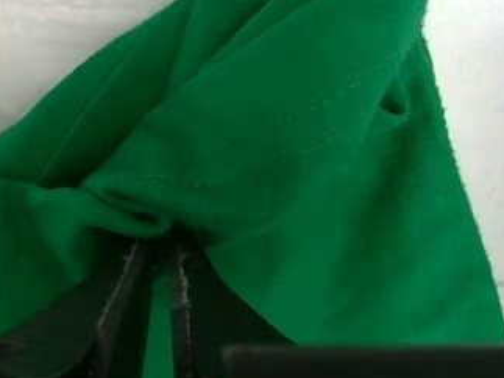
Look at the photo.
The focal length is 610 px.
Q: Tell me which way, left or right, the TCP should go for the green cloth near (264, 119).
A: Right.
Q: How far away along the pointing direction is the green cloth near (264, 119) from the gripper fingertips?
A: 0.5 in.
